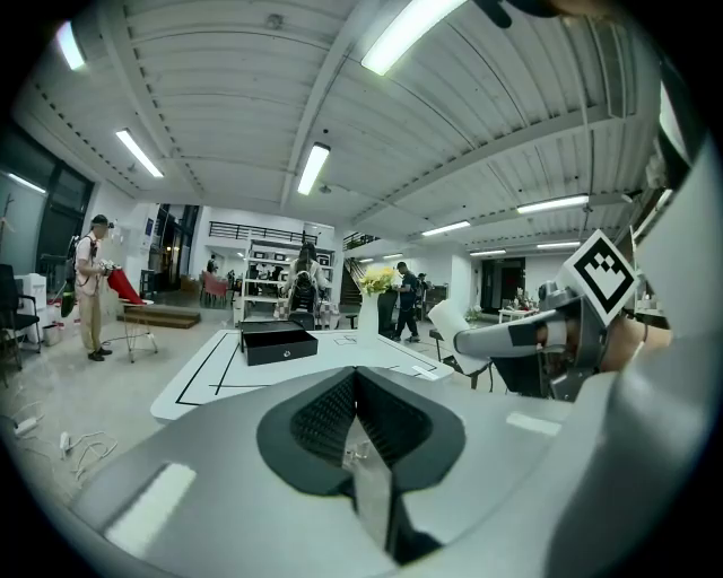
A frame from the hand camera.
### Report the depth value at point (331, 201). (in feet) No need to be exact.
12

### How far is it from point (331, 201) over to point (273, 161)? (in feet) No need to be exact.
5

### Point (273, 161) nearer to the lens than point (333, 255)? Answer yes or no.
yes

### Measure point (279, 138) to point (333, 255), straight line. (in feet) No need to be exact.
10

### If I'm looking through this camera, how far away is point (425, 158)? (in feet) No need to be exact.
7

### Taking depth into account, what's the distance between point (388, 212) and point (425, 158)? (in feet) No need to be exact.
6

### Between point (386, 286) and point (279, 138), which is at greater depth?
point (279, 138)

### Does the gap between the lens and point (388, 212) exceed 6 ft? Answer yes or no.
yes

